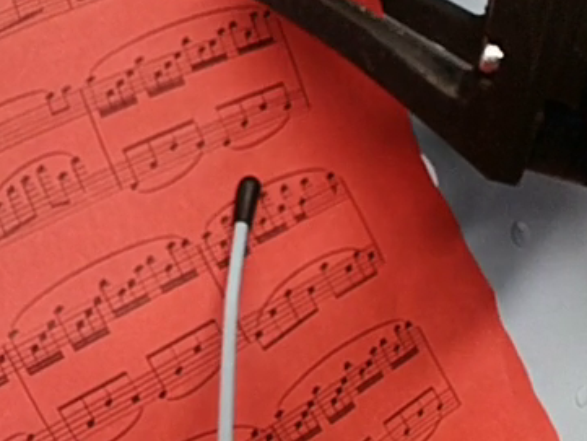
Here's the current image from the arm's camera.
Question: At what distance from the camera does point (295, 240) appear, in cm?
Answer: 13.5 centimeters.

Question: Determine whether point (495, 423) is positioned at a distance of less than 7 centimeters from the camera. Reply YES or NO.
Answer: NO.

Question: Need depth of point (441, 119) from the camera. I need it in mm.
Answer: 104 millimeters.

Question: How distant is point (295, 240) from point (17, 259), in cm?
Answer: 6.7 centimeters.

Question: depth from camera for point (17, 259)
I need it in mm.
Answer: 113 millimeters.

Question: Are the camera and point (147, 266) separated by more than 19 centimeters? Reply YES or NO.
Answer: NO.

